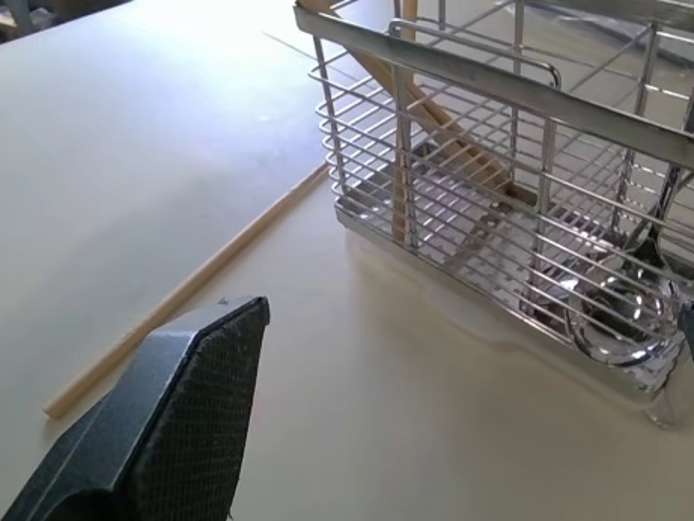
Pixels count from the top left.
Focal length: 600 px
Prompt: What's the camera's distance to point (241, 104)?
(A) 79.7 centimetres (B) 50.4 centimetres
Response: (B)

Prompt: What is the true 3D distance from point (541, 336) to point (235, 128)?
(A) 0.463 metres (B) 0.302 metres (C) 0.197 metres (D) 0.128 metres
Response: (B)

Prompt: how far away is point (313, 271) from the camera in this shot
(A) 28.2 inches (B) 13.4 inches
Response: (B)

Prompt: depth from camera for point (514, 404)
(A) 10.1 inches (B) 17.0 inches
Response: (A)

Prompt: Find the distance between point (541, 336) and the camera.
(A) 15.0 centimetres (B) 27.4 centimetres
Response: (B)

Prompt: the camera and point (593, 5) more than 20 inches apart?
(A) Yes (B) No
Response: (B)

